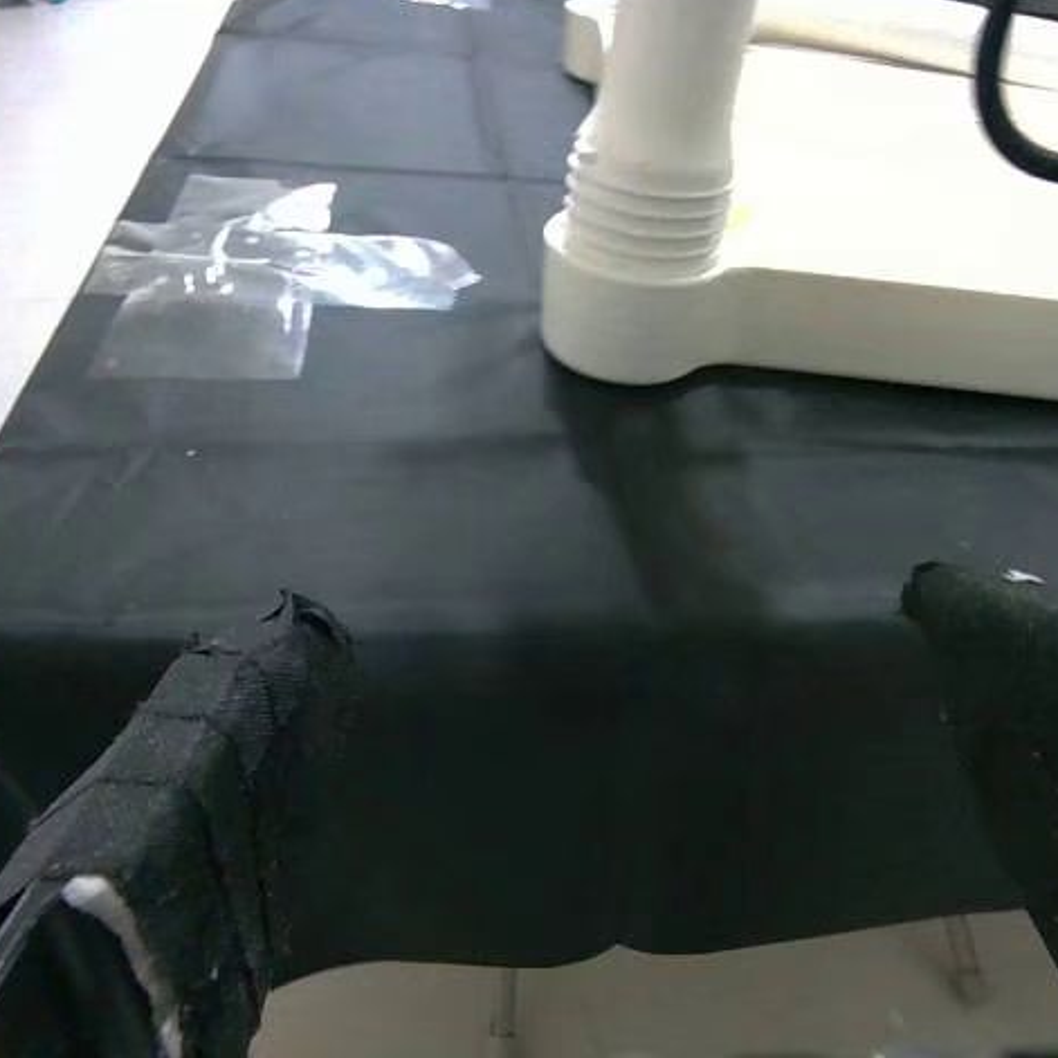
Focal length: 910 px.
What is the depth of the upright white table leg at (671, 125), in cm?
26.5
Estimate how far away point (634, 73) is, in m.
0.251
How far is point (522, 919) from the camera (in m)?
0.253
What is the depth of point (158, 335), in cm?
28.0
